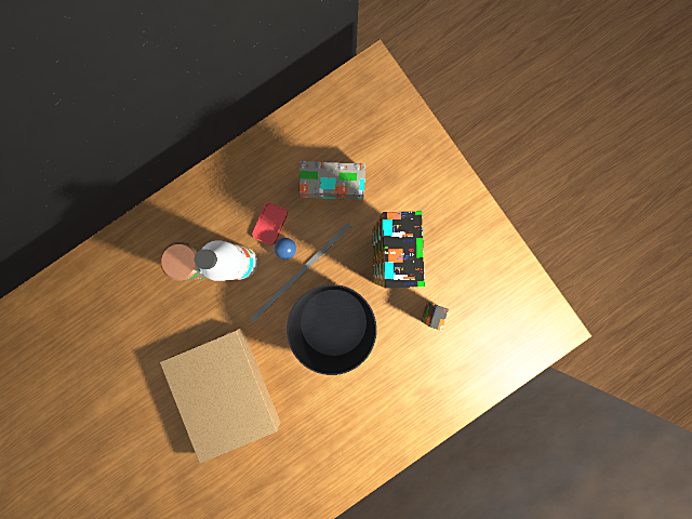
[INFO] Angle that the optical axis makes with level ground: 88°
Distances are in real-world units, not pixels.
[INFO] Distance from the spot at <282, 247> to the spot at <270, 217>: 8cm
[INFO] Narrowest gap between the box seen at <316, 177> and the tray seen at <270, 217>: 4cm
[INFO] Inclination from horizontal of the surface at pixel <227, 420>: 0°
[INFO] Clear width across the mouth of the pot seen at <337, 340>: 15cm
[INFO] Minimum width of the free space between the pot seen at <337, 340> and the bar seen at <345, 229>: 4cm
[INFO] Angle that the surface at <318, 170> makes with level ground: 0°
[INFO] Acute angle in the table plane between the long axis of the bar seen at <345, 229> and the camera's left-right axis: 45°
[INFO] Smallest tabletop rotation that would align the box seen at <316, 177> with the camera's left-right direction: 2°
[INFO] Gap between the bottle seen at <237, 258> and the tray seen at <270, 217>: 2cm
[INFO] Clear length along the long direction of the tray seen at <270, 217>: 7cm
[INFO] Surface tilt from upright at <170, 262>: 90°
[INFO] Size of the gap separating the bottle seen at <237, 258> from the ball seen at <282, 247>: 4cm
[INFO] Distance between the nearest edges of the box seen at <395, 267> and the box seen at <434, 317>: 6cm
